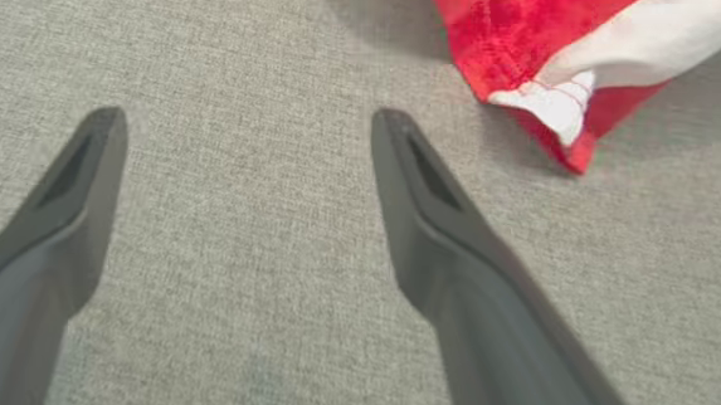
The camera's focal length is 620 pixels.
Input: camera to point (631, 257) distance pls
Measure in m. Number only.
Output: 0.214
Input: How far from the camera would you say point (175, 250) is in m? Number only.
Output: 0.164
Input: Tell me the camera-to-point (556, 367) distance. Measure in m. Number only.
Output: 0.071
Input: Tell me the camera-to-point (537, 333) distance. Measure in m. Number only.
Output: 0.073
